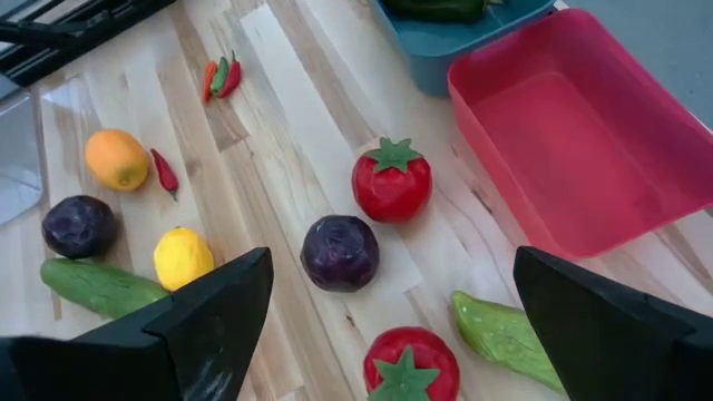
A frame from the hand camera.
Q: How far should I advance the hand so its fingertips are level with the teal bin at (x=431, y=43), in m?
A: approx. 0.337 m
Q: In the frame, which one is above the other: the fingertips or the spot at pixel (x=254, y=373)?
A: the fingertips
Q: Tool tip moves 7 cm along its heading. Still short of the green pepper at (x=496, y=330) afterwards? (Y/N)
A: Y
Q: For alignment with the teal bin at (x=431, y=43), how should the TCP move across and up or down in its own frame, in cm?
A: right 6.5 cm, up 7.9 cm
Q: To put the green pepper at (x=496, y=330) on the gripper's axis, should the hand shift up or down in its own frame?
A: down
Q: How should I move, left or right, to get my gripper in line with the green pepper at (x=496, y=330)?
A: right
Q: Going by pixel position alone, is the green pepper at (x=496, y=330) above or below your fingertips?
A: below
